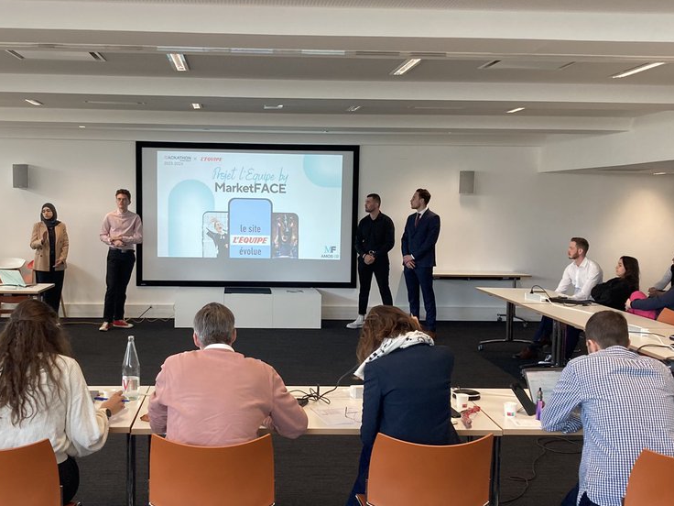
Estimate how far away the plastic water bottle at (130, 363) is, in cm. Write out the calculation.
Edge pixels: (131, 335), (130, 400)
Physical size ≈ 33.0 cm
Size in the image = √((131 - 130)² + (400 - 335)²) = 65 px
Focal length ≈ 700 px
Depth = focal length × physical size / size in the image = 700 × 33.0 / 65 = 355.4 cm
